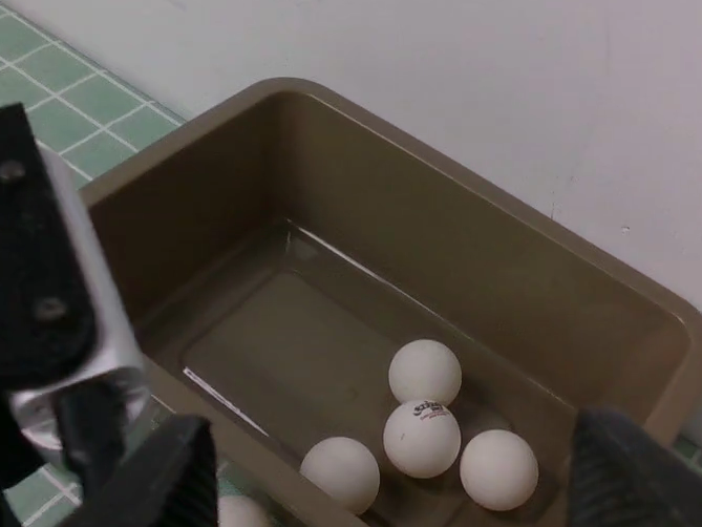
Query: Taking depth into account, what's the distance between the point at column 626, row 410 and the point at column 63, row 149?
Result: approx. 40.1 cm
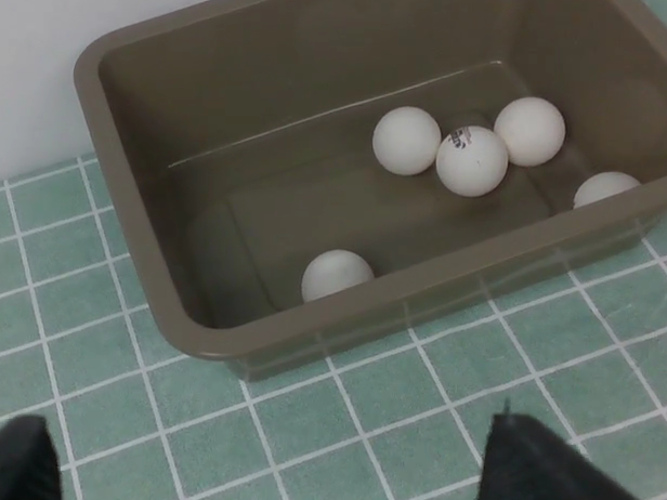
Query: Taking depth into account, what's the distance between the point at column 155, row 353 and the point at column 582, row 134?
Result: approx. 29.3 cm
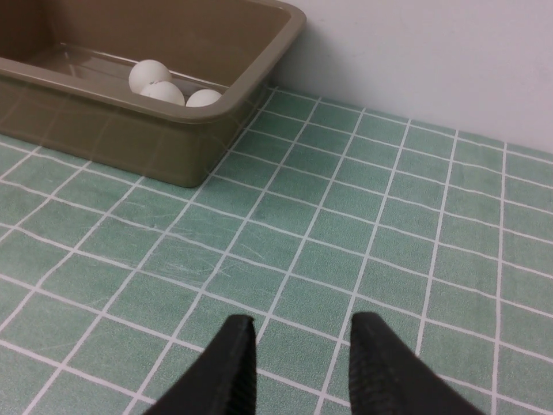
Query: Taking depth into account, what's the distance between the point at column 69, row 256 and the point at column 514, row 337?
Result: approx. 30.4 cm
